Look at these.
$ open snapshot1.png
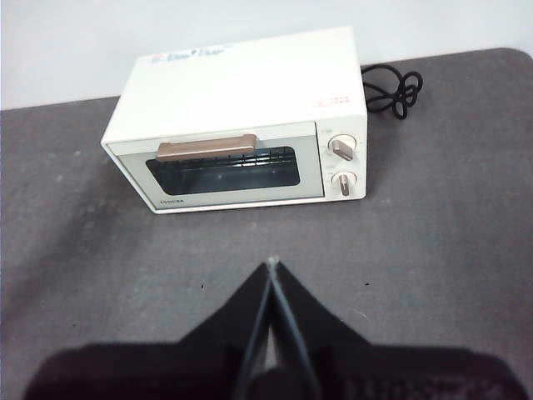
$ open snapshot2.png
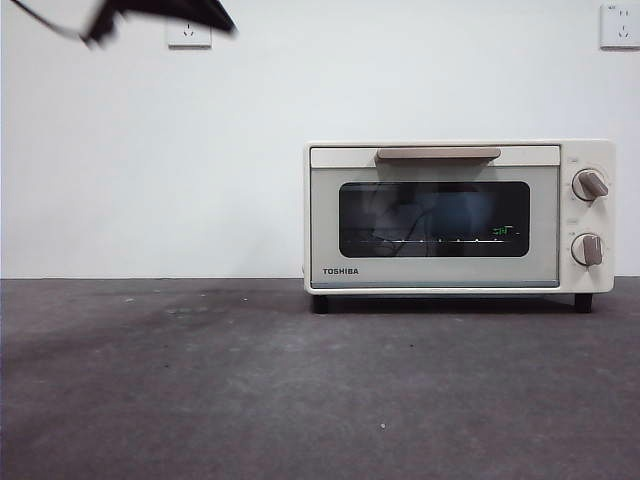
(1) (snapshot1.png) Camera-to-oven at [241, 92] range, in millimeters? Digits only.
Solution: 520
